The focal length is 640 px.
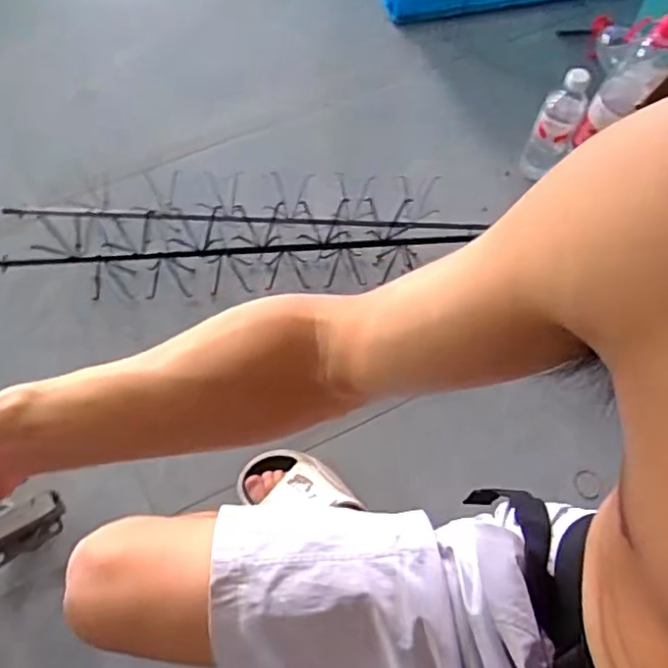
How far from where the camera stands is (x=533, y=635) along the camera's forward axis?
0.419 meters

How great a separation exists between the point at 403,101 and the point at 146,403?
3.081 ft

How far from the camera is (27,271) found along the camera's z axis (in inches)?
35.11

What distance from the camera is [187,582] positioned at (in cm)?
47.9

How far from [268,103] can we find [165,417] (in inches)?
53.66

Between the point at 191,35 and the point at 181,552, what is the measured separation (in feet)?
4.242

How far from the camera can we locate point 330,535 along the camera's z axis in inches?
19.18

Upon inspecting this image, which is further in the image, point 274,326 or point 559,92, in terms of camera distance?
point 559,92

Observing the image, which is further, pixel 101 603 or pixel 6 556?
pixel 6 556

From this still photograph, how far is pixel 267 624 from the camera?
18.01 inches

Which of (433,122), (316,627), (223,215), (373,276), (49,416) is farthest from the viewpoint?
(433,122)

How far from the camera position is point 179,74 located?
1452 millimetres

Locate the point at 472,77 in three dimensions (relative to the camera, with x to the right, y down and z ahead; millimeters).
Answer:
(270, -500, 1243)

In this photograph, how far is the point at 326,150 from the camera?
111.9 cm

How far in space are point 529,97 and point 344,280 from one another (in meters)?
0.528

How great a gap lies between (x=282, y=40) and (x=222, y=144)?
0.555 m

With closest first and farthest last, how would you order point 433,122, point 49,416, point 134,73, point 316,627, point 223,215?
point 49,416
point 316,627
point 223,215
point 433,122
point 134,73

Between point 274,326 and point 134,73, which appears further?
point 134,73

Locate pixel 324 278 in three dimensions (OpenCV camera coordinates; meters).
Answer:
(-0.016, -0.090, 1.019)

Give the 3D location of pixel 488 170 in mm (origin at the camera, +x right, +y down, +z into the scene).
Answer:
(277, -293, 1138)

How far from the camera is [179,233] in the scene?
93.5 centimetres

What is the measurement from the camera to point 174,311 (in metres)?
0.959

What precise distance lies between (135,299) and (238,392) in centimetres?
60.8
